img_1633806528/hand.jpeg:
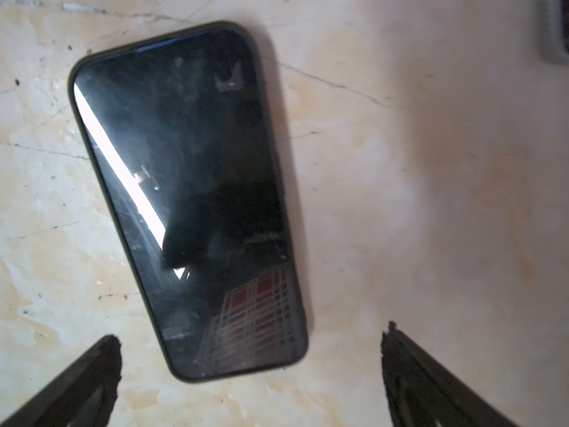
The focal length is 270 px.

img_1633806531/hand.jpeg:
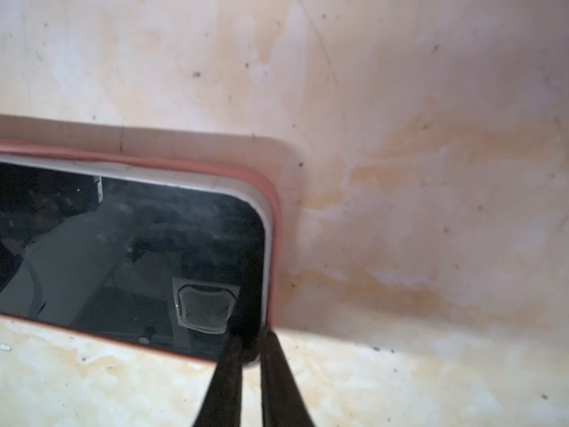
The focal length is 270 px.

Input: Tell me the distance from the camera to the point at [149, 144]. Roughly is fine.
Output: Approximately 8 cm
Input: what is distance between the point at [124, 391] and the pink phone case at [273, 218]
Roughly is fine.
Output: Approximately 12 cm
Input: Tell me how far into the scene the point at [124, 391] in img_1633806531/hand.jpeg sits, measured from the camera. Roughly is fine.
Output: Approximately 13 cm
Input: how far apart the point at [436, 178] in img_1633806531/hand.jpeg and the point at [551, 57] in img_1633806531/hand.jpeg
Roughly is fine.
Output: Approximately 3 cm
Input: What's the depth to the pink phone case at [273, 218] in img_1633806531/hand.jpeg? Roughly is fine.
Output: Approximately 9 cm
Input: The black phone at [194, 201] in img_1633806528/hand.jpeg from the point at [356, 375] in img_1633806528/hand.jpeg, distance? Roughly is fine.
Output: Approximately 13 cm
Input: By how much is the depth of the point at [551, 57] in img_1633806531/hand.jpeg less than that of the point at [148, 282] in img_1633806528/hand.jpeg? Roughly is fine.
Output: 5 cm
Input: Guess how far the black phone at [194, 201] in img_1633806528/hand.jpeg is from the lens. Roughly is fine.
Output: Approximately 11 cm
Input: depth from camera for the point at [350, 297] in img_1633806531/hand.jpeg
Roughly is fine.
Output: Approximately 10 cm
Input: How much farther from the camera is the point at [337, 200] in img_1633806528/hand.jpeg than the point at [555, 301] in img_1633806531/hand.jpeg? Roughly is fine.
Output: 4 cm
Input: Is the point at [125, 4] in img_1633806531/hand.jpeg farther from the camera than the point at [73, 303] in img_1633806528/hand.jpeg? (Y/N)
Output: N
